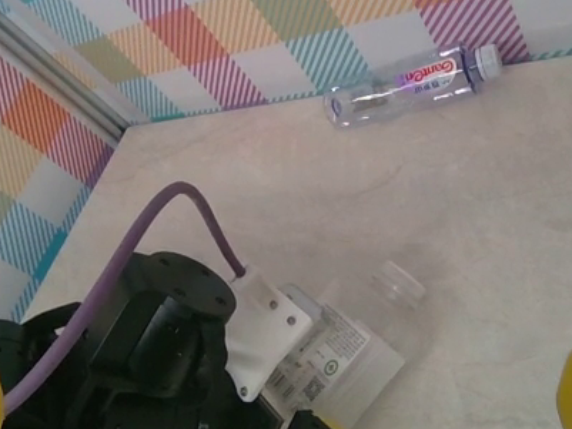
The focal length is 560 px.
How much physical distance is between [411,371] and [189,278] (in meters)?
0.224

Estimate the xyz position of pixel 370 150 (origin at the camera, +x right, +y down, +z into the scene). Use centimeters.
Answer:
(9.0, -7.0, 60.1)

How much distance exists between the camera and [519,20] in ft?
1.737

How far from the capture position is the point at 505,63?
581 mm

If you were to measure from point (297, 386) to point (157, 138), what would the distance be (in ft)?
1.775

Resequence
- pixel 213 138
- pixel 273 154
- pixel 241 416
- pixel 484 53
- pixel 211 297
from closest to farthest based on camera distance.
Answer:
pixel 211 297 → pixel 241 416 → pixel 484 53 → pixel 273 154 → pixel 213 138

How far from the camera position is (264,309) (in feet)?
1.258

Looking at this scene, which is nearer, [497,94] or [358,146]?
[497,94]

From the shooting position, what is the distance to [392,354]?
1.443 ft

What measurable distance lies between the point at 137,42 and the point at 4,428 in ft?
2.000

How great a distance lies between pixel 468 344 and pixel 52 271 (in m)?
0.617

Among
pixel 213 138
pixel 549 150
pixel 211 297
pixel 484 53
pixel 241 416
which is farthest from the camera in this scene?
pixel 213 138

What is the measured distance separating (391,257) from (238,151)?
28.9 cm

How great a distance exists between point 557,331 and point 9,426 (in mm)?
352

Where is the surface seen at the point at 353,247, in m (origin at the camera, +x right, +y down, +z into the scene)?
(0.064, 0.031, 0.547)

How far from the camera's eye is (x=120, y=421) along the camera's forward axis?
0.973ft

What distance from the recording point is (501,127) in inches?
20.63

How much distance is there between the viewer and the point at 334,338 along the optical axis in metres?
0.437

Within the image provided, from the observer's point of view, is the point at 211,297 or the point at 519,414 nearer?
the point at 211,297

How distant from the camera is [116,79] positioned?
859mm

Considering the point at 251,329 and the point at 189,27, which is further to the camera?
the point at 189,27

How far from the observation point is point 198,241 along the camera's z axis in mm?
676

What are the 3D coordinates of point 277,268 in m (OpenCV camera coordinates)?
(-0.009, 0.055, 0.584)
